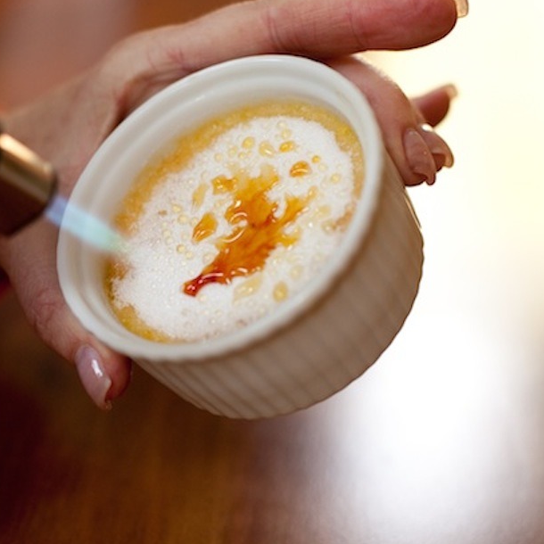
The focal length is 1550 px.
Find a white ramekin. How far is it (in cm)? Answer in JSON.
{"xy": [309, 316], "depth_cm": 35.9}
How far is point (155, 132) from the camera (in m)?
0.419
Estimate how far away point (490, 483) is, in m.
0.404
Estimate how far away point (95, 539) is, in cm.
40.3
